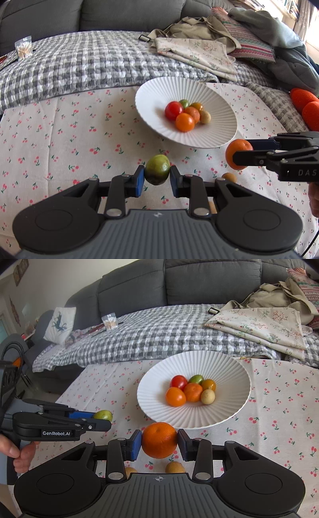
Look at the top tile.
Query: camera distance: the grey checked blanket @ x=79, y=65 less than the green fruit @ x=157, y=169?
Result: No.
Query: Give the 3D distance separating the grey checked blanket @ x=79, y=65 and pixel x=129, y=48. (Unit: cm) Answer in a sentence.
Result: The actual distance between the grey checked blanket @ x=79, y=65 and pixel x=129, y=48 is close to 17.2 cm.
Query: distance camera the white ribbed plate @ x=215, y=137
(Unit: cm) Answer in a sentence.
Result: From the viewpoint of this photo, the white ribbed plate @ x=215, y=137 is 25.8 cm away.
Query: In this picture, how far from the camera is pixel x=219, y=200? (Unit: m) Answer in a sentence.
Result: Along the camera's viewing axis, pixel x=219, y=200 is 0.079 m out.
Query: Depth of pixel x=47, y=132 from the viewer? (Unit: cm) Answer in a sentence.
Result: The distance from the camera to pixel x=47, y=132 is 23.3 cm.
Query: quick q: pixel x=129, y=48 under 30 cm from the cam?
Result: No.
